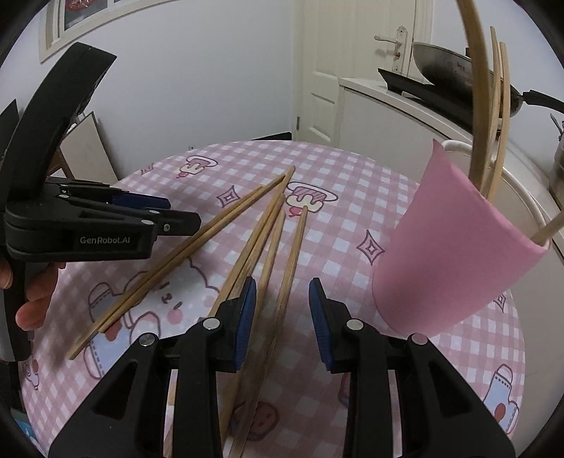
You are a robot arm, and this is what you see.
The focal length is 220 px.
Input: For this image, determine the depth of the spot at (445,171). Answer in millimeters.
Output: 69 mm
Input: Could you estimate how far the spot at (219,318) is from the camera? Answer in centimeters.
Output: 8.3 cm
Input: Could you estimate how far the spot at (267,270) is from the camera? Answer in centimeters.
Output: 15.8 cm
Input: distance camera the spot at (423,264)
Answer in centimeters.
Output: 9.0 cm
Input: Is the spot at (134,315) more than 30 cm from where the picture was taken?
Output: no
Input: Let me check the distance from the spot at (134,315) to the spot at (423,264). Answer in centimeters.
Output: 19.1 cm
